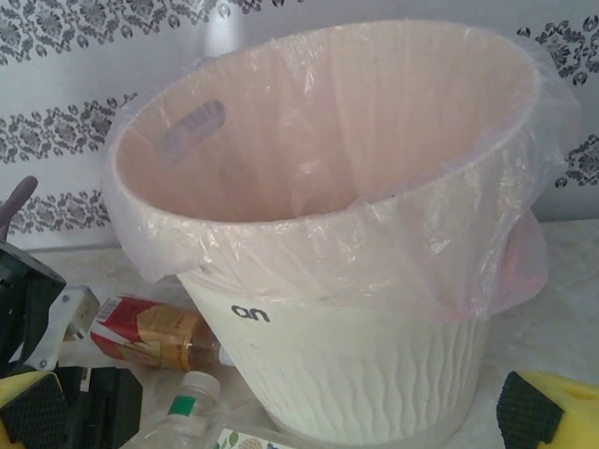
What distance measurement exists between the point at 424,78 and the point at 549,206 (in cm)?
32.9

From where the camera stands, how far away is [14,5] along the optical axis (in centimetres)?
49.5

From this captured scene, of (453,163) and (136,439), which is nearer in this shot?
(453,163)

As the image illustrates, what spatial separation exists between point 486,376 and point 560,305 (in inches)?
4.70

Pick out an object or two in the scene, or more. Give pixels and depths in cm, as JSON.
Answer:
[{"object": "bin", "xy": [354, 362], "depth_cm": 26.1}, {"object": "pinkish liner", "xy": [371, 140], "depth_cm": 40.5}]

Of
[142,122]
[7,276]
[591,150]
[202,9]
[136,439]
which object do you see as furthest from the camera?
[591,150]

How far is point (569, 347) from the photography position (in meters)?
0.44

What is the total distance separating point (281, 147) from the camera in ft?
1.33

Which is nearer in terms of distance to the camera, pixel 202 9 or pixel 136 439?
pixel 136 439

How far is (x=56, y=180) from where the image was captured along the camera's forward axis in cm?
65.6

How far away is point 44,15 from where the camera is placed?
0.50 metres

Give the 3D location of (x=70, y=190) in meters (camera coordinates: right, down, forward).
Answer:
(-0.350, -0.051, 0.666)

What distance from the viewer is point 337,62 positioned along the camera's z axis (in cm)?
37.1

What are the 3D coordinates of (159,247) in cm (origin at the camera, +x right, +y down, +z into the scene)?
(-6.7, 1.1, 21.3)

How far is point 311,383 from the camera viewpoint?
0.927 feet

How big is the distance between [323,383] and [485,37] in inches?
9.81

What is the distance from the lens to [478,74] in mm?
317

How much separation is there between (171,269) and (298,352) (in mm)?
89
